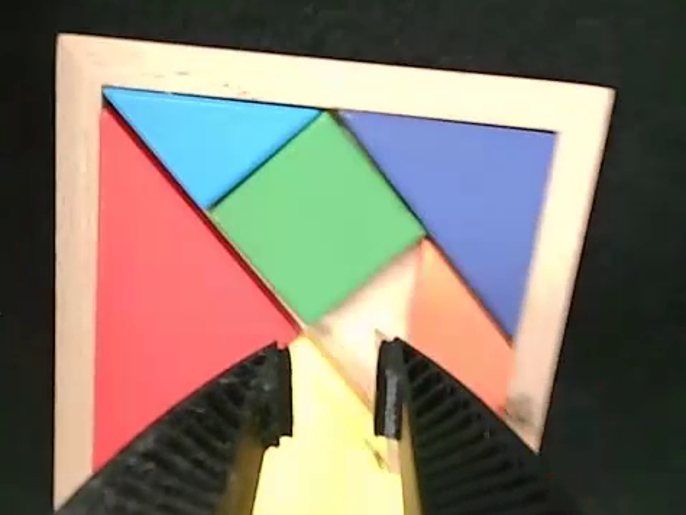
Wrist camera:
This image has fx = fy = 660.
The depth at the square wooden tray seen at (316,74) is 15.3 cm.
The depth at the pale triangle seen at (359,320) is 16.5 cm.
The depth at the light blue triangle seen at (207,136) is 15.6 cm.
The depth at the green square seen at (316,216) is 15.9 cm.
The depth at the orange triangle seen at (460,332) is 16.5 cm.
The depth at the red triangle seen at (164,303) is 16.2 cm.
The camera is separated from the dark blue parallelogram seen at (468,194) by 15.8 cm.
The camera sees the yellow triangle seen at (323,469) at a depth of 17.2 cm.
